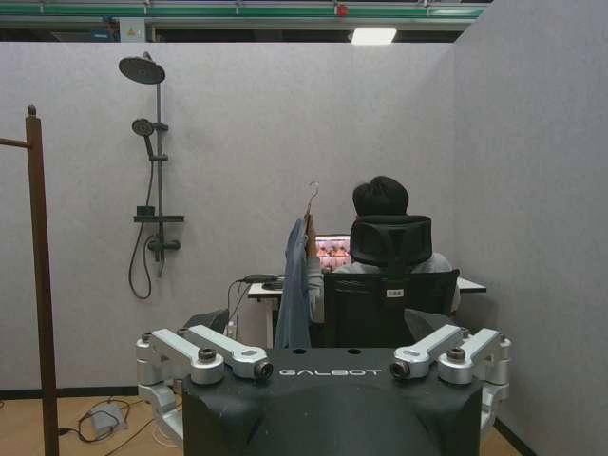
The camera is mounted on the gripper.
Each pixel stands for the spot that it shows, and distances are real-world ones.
What distance separates the spot at pixel x=216, y=203 from the spot at pixel x=408, y=18?
=> approximately 2.50 metres
From where this photo was taken, how far away is the spot at pixel x=583, y=100?
=> approximately 1.21 metres
distance from camera to the spot at pixel x=77, y=70?
=> approximately 1.88 metres
Can you tell how far the spot at pixel x=564, y=91 is from the camera?
=> approximately 1.29 metres
What's the straight distance from the spot at pixel x=77, y=70 over to the spot at pixel x=564, y=91?
=> approximately 2.43 metres
How far does the camera sit from the spot at pixel x=75, y=154?
=> approximately 1.88 metres
What is the range offset of the spot at pixel x=408, y=18 behind the spot at pixel x=382, y=52?
=> approximately 0.93 metres
